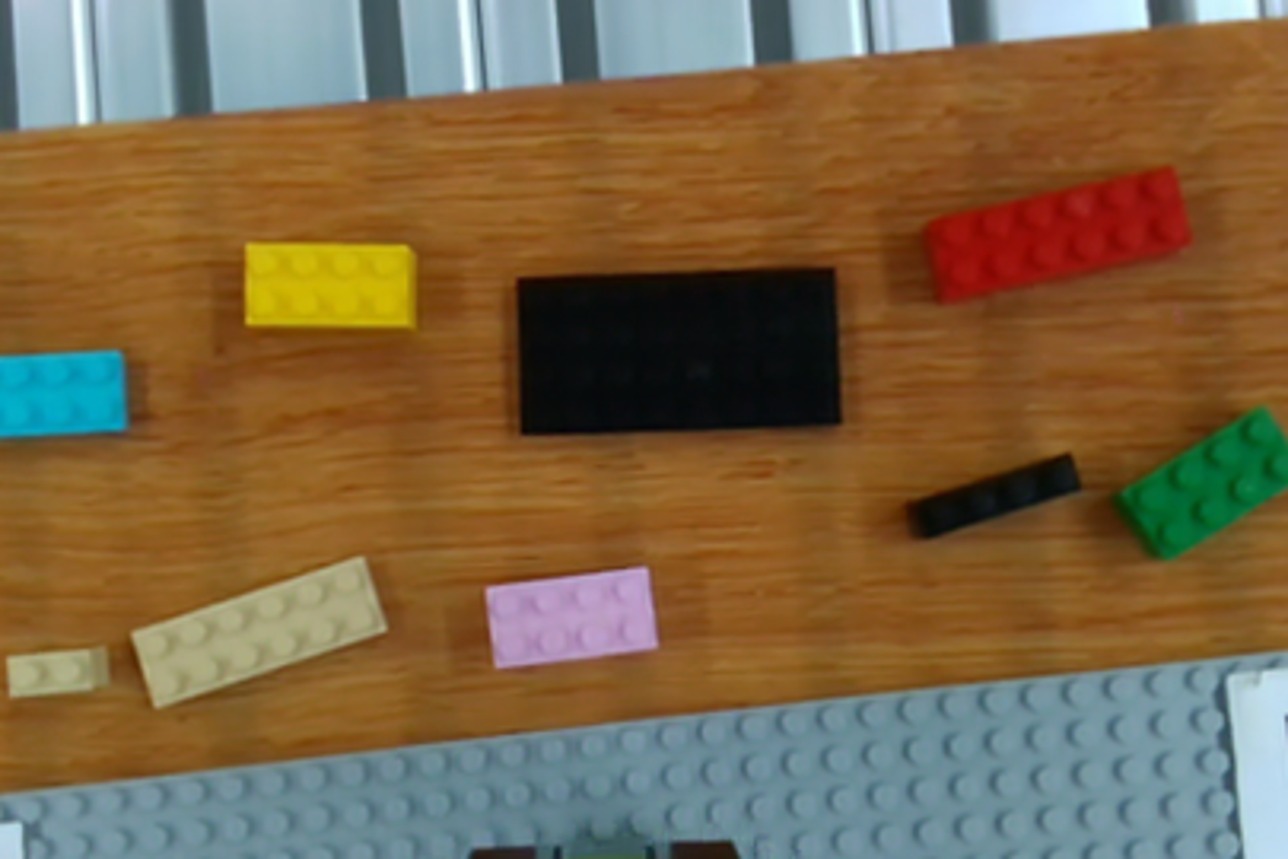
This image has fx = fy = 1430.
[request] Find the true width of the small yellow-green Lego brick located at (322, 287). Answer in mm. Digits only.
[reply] 16
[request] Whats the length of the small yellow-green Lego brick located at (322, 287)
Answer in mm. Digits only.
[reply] 33
